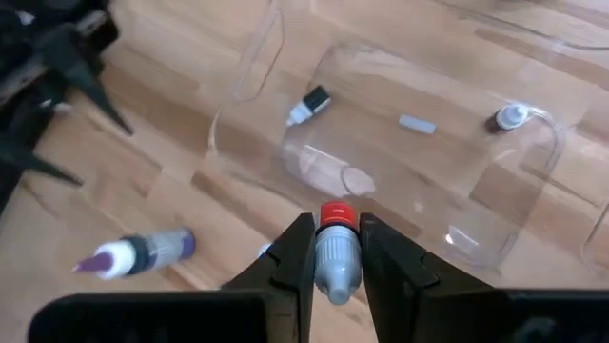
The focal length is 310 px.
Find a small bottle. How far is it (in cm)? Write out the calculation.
Pixel: (138, 253)
Opposite edges: (72, 269), (194, 239)
Size in pixels = √((194 − 72)² + (269 − 239)²) = 126 px
True size ≈ 11.2 cm
Distance = focal length × true size / size in pixels = 310 × 11.2 / 126 = 27.6 cm
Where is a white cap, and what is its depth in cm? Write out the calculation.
Pixel: (512, 115)
Opposite edges: (508, 104), (518, 126)
Size in pixels = √((518 − 508)² + (126 − 104)²) = 24 px
True size ≈ 1.8 cm
Distance = focal length × true size / size in pixels = 310 × 1.8 / 24 = 23.2 cm
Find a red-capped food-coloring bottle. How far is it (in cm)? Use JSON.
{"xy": [337, 241], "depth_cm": 9.1}
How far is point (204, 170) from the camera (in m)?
0.34
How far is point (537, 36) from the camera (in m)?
0.27
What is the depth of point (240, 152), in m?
0.33
